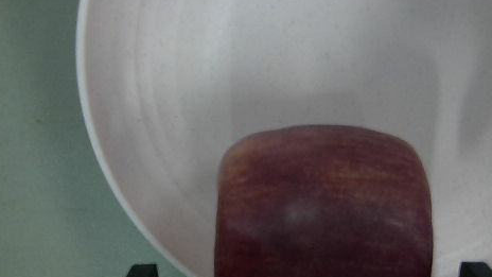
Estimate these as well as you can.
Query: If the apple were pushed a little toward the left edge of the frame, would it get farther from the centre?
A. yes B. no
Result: B
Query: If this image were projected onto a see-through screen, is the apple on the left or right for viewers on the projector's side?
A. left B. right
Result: B
